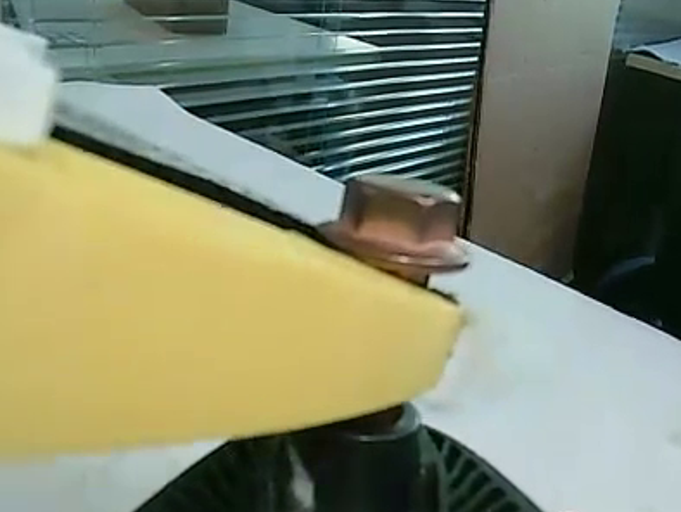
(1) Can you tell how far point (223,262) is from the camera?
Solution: 6.6 centimetres or so.
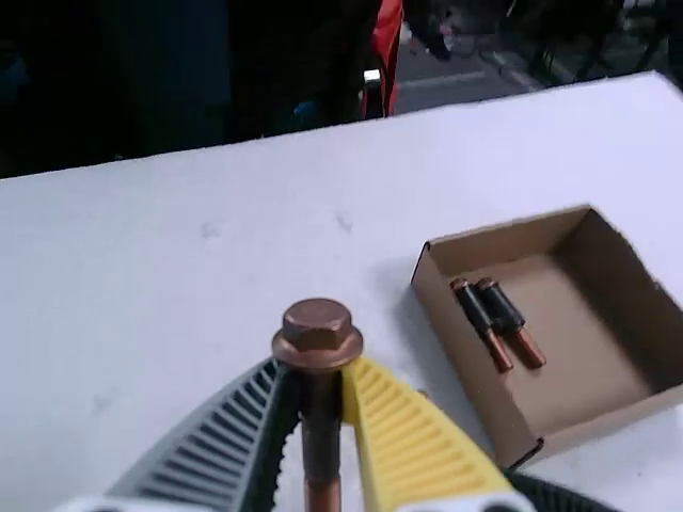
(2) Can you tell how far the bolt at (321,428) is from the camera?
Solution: 12.1 centimetres or so.
